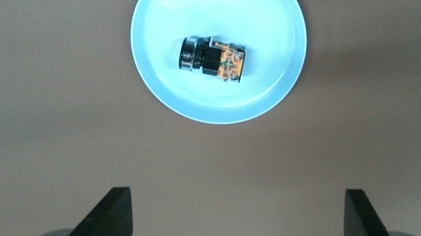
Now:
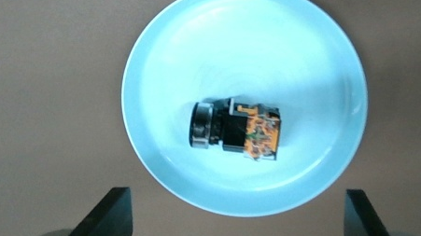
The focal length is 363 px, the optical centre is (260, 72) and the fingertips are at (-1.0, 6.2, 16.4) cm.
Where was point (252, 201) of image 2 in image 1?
[219, 113]
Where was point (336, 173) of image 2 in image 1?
[280, 98]
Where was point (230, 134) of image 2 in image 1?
[208, 61]
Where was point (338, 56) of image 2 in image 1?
[290, 15]
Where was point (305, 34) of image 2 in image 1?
out of view
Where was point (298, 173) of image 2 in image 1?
[254, 97]
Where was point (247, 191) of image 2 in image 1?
[217, 107]
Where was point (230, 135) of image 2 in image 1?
[208, 62]
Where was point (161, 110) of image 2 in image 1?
[158, 43]
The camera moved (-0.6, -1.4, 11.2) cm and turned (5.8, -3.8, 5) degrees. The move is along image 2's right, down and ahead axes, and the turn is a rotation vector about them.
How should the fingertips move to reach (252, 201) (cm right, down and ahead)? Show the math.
In image 1: (219, 113)
Lens distortion: small
With the camera's turn undone = (219, 113) rotated by (-5.8, 3.8, -5) degrees = (248, 153)
Shift in y = 153 - 201 = -48 px
Pixels from centre = 153 - 72 = 81 px
Depth = (focal length * move down - pixels from centre * move ahead) / shift = (363 * (-1.4) - 81 * 11.2) / (-48) = (-508.2 - 907.2) / (-48) = -1415.4 / (-48) = 29.5 cm
Right of the camera = (x - centre x) * depth / focal length = (252 - 260) * 29.5 / 363 = -0.7 cm
Down from the camera = (y - centre y) * depth / focal length = (201 - 72) * 29.5 / 363 = 10.5 cm
Offset = (right, down, depth) - fingertips = (-0.7, 10.5, 29.5) - (-1.0, 6.2, 16.4) = (0.3, 4.3, 13.1) cm
Between the fingers? no
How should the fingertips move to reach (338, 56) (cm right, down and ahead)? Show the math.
In image 1: (290, 15)
Lens distortion: small
With the camera's turn undone = (290, 15) rotated by (-5.8, 3.8, -5) degrees = (310, 48)
Shift in x = 310 - 338 = -28 px
Pixels from centre = 310 - 260 = 50 px
Depth = (focal length * move right - pixels from centre * move ahead) / shift = (363 * (-0.6) - 50 * 11.2) / (-28) = (-217.8 - 560) / (-28) = -777.8 / (-28) = 27.8 cm
Right of the camera = (x - centre x) * depth / focal length = (338 - 260) * 27.8 / 363 = 6.0 cm
Down from the camera = (y - centre y) * depth / focal length = (56 - 72) * 27.8 / 363 = -1.2 cm
Offset = (right, down, depth) - fingertips = (6.0, -1.2, 27.8) - (-1.0, 6.2, 16.4) = (7.0, -7.4, 11.4) cm
Between the fingers? no
